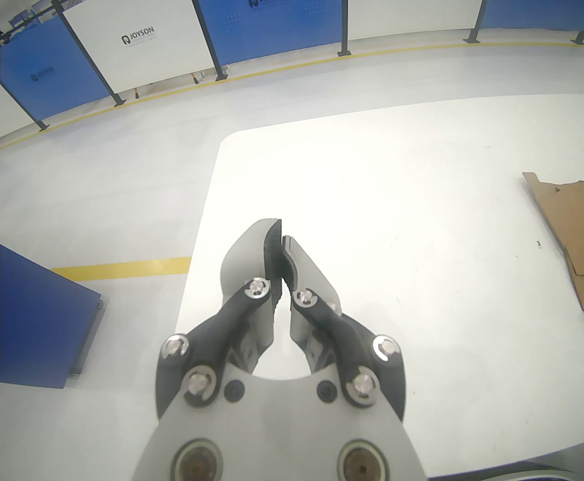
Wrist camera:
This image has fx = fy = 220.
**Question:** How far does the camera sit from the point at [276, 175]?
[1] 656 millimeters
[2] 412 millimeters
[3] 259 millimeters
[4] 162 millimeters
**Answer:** 2

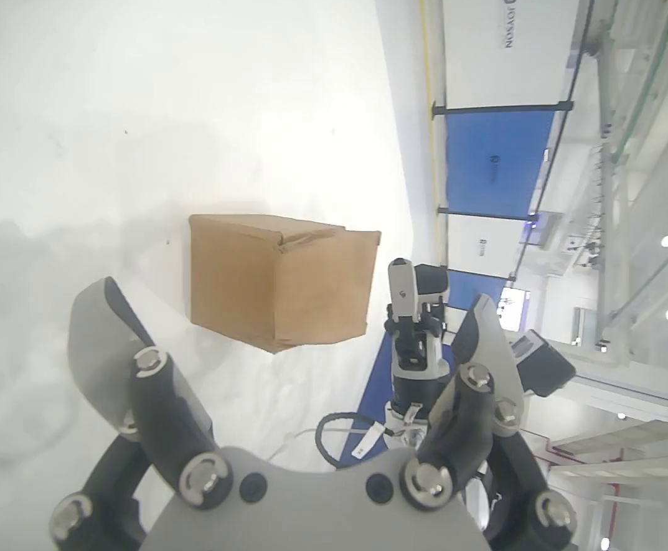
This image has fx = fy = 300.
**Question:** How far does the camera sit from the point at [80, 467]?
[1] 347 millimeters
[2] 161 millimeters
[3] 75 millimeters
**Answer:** 2

